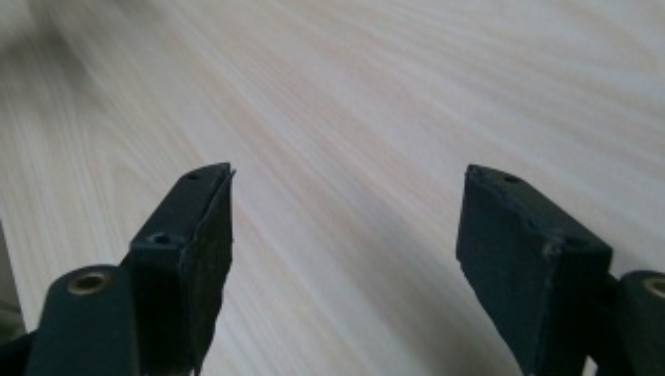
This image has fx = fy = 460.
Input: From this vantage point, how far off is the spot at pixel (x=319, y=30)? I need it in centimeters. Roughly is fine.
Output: 21
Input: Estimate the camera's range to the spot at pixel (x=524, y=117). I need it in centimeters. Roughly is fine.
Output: 16
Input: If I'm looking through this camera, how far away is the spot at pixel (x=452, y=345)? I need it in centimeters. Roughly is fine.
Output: 13
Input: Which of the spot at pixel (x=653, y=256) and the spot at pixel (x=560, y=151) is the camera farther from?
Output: spot at pixel (x=560, y=151)
